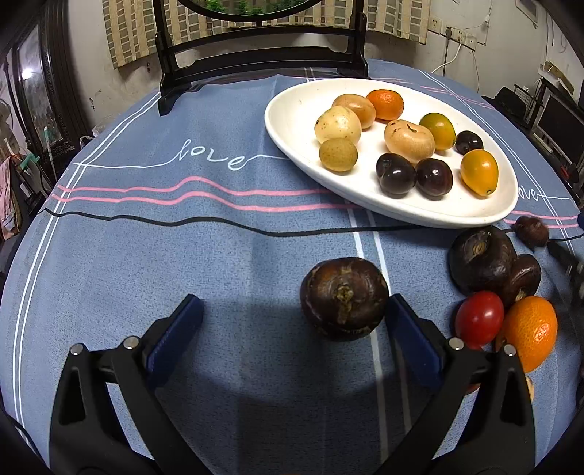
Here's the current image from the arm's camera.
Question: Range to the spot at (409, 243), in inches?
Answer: About 5.2in from the camera.

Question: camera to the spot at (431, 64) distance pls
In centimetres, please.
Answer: Its depth is about 71.5cm.

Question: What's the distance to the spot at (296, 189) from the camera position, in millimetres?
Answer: 158mm.

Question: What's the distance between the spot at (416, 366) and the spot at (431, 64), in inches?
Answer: Close to 50.1in.

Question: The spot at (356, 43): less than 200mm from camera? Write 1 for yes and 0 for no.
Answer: 0

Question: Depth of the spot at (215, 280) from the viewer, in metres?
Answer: The camera is 0.114m from the spot at (215, 280).

